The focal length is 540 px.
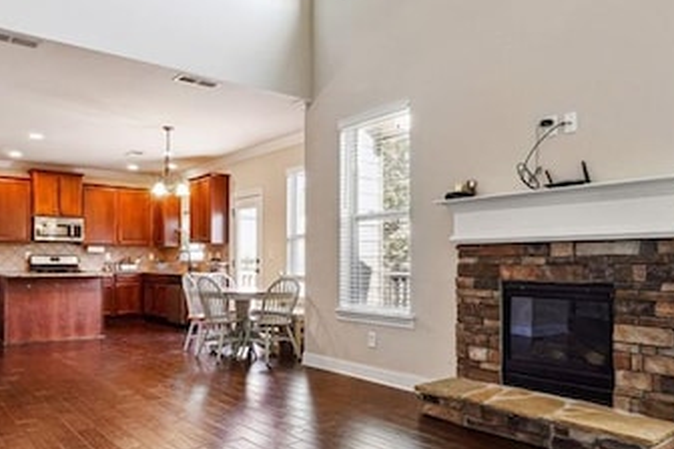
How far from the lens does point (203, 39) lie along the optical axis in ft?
16.5

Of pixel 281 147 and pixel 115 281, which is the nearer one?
pixel 281 147

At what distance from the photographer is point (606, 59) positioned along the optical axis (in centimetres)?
327

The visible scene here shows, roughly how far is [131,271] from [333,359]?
623 centimetres

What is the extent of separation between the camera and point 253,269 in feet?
27.5

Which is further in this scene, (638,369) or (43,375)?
(43,375)

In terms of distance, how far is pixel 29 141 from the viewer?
7700mm

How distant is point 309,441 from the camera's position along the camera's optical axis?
3.07 meters

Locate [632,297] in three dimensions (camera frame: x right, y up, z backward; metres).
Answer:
(1.68, -0.42, -3.02)

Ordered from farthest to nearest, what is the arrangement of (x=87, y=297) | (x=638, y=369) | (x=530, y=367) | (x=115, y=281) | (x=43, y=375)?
(x=115, y=281) > (x=87, y=297) > (x=43, y=375) > (x=530, y=367) > (x=638, y=369)

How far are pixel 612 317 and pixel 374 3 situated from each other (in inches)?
134

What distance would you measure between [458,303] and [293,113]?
3.33 metres

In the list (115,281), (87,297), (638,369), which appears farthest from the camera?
(115,281)

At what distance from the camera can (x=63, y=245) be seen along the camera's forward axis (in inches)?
381

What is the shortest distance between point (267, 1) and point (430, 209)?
2.76 m

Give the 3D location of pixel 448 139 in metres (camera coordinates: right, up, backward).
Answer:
(0.86, 0.64, -4.23)

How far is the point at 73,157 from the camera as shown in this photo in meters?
8.81

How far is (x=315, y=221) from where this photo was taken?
557 centimetres

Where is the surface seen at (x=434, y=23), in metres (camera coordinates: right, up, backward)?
(0.78, 1.58, -4.42)

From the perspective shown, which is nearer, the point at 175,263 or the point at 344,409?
the point at 344,409

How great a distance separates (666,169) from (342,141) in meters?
2.96

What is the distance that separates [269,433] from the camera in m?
3.23

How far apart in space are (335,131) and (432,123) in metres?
1.28
